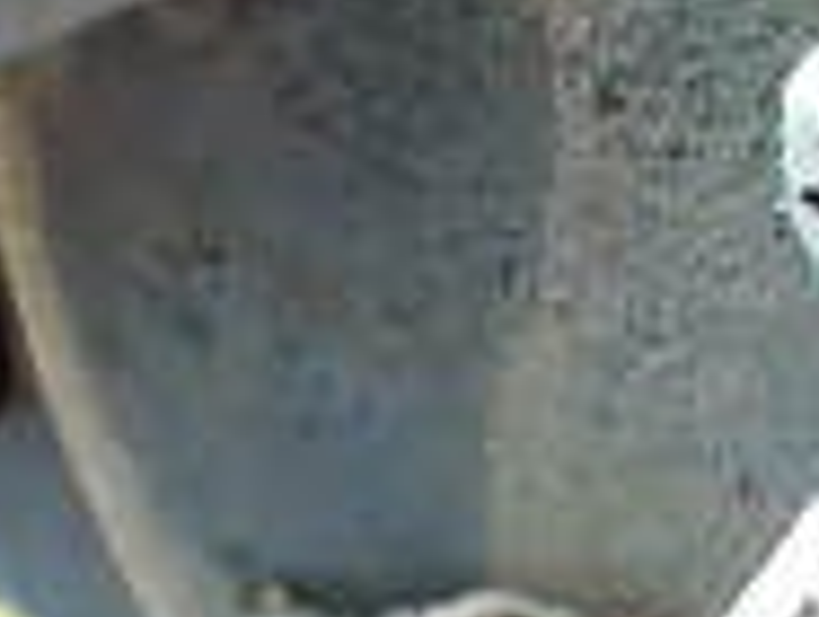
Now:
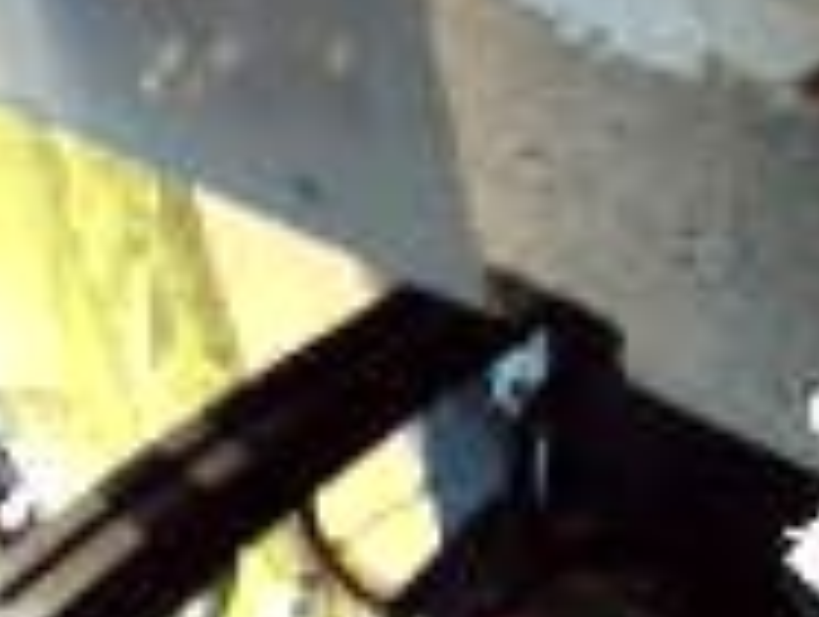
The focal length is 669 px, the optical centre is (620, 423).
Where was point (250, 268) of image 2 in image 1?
hidden
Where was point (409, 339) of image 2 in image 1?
out of view
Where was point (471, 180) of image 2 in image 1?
out of view
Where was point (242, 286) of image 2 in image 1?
hidden
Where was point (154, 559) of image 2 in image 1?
out of view
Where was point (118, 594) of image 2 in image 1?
out of view
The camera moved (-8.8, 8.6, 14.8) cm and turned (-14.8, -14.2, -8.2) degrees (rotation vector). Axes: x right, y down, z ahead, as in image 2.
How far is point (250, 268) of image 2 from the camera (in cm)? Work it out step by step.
Match in image 1: hidden, so can't triangulate
Depth ≈ 135.6 cm
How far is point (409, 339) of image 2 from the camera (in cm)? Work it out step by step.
Match in image 1: out of view, so can't triangulate
Depth ≈ 31.6 cm
